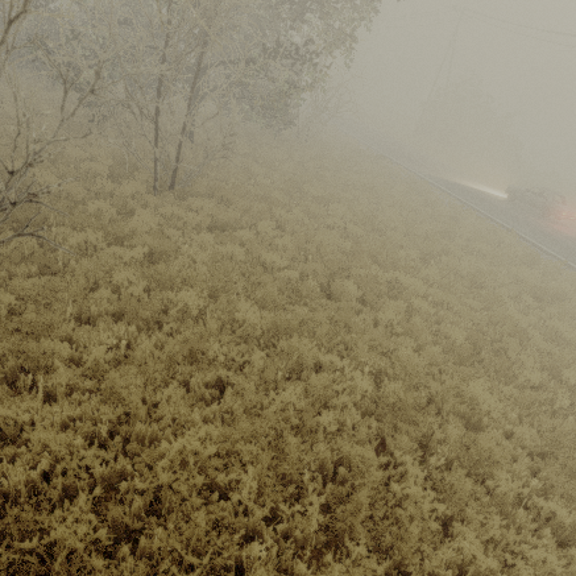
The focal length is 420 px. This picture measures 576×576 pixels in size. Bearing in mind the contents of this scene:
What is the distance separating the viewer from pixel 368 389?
6.07 m

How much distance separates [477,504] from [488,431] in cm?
198

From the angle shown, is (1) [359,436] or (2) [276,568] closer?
(2) [276,568]

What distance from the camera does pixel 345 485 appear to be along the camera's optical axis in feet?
15.0

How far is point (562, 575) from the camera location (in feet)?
13.6

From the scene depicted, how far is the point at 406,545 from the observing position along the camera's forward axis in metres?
4.20

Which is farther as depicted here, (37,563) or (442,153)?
(442,153)

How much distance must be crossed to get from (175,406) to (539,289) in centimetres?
1118

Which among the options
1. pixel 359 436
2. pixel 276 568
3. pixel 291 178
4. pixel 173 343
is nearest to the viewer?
pixel 276 568

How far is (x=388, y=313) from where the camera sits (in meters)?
8.27

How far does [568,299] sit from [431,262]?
4.36 meters

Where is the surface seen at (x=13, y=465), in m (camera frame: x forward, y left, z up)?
(4.57, 2.88, -1.90)

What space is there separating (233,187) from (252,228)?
8.39 feet

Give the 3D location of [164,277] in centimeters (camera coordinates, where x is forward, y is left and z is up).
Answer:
(787, 218, 15)

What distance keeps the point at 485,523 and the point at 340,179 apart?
16.4 meters

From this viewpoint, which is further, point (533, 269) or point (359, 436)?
point (533, 269)

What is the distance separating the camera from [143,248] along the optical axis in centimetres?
918

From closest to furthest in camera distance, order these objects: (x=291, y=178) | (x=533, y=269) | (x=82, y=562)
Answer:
(x=82, y=562) < (x=533, y=269) < (x=291, y=178)

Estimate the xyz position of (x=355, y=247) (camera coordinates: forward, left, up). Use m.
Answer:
(11.70, -1.89, 1.08)

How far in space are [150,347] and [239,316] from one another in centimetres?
160

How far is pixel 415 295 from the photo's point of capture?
994cm

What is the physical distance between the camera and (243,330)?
24.6ft

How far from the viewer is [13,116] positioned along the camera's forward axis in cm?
1499
